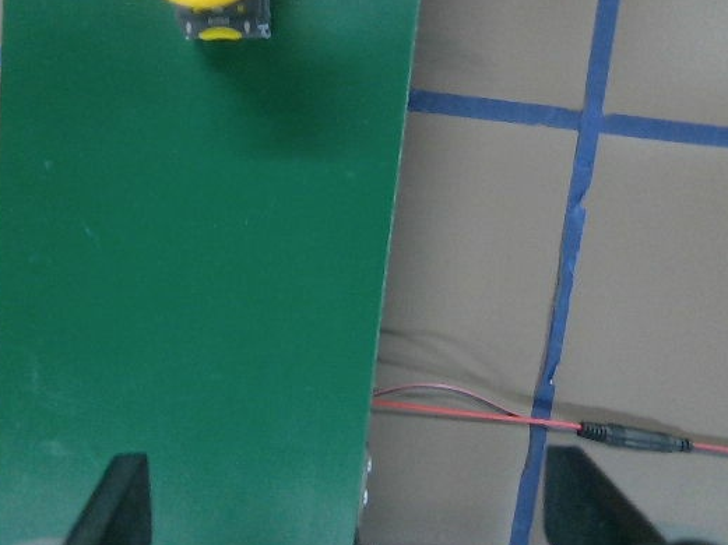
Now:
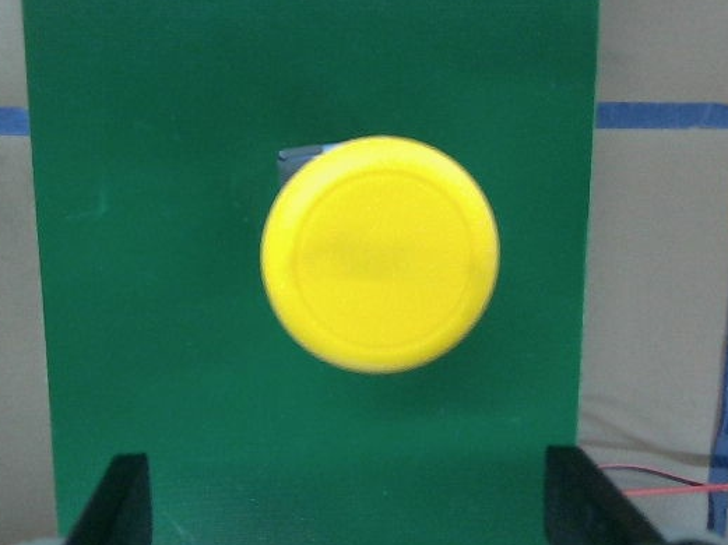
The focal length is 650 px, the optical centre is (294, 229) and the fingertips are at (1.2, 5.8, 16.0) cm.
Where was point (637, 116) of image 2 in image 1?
[492, 111]
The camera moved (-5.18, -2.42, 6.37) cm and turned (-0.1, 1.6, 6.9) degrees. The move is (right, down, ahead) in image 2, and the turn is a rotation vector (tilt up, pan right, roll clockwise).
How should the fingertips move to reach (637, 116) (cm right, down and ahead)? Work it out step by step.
Same point in image 1: (492, 111)
Lens distortion: small
Without the rotation = (492, 111) rotated by (0.1, -1.6, -6.9) degrees = (457, 89)
Parallax in x = 457 - 637 = -180 px
Pixels from centre = 457 - 294 = 163 px
Depth = (focal length * move right - pixels from centre * move ahead) / parallax = (650 * (-5.18) - 163 * 6.37) / (-180) = (-3367 - 1038.31) / (-180) = -4405.31 / (-180) = 24.5 cm
Right of the camera = (x - centre x) * depth / focal length = (637 - 294) * 24.5 / 650 = 12.9 cm
Down from the camera = (y - centre y) * depth / focal length = (116 - 229) * 24.5 / 650 = -4.3 cm
From the fingertips = (right, down, depth) - fingertips = (12.9, -4.3, 24.5) - (1.2, 5.8, 16.0) = (11.7, -10.1, 8.5) cm
Between the fingers? no
